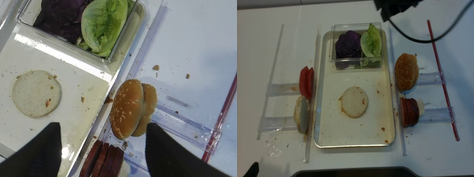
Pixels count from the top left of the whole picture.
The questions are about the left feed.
[request] With depth held fixed, what translation aligns the gripper with the patties at pixel (102, 163) in centimetres?
[reply] 0.0 cm left and 15.3 cm down
[request] depth of the patties at pixel (102, 163)
(Unit: centimetres)
[reply] roughly 30.8 cm
